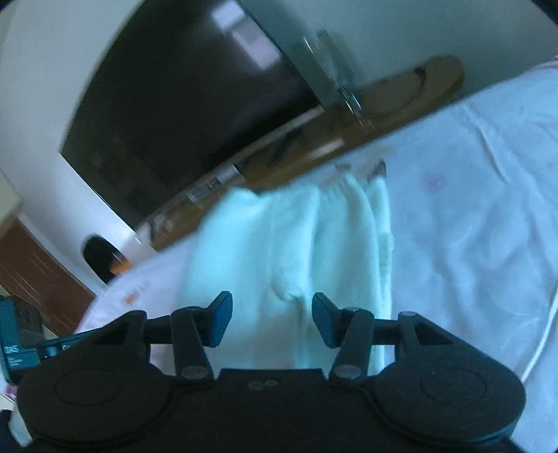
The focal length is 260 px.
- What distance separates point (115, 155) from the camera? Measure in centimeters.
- roughly 95.0 centimetres
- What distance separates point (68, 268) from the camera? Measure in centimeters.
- roughly 260.9 centimetres
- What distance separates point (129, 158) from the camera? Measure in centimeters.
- roughly 95.5 centimetres
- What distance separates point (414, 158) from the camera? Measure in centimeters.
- roughly 24.8 centimetres
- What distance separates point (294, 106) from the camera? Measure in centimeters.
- roughly 70.4 centimetres
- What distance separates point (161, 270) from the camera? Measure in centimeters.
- roughly 47.9 centimetres
